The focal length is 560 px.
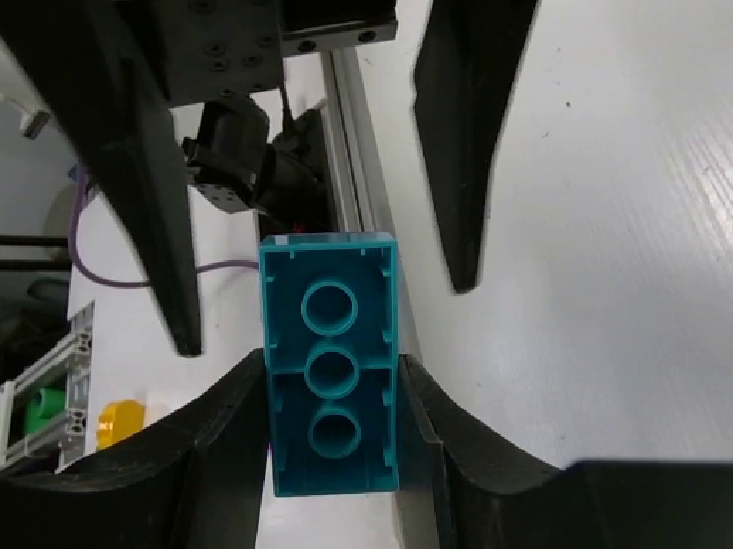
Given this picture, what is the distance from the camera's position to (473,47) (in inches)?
5.02

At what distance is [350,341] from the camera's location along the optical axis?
13.4 centimetres

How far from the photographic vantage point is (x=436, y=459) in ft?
0.257

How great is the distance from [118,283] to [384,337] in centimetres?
76.0

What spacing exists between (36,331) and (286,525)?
2768mm

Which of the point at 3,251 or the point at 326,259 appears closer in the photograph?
the point at 326,259

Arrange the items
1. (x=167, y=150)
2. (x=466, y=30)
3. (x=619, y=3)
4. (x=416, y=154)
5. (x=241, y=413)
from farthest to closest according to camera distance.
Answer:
(x=416, y=154)
(x=619, y=3)
(x=167, y=150)
(x=466, y=30)
(x=241, y=413)

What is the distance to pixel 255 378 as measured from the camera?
4.70 inches

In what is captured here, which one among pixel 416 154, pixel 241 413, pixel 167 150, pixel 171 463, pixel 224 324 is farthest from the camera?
pixel 224 324

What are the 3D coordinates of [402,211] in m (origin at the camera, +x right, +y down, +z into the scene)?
(0.030, -0.053, 0.473)

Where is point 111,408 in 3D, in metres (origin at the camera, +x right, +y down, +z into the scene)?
(-0.303, 0.159, 0.645)

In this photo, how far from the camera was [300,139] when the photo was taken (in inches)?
22.82

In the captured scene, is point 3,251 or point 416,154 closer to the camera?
point 416,154

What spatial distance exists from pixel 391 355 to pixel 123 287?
0.739 metres

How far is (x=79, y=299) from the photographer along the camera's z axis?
88.6cm

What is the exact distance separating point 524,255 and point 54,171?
268.9 centimetres

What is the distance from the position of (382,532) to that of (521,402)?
139mm

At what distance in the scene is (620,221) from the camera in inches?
13.67

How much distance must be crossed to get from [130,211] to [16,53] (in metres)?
0.039

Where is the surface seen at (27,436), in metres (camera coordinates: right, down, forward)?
(-0.526, 0.251, 0.837)

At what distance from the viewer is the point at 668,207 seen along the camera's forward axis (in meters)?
0.331

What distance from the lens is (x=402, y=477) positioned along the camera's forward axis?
118mm

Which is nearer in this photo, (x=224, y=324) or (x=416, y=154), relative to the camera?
(x=416, y=154)
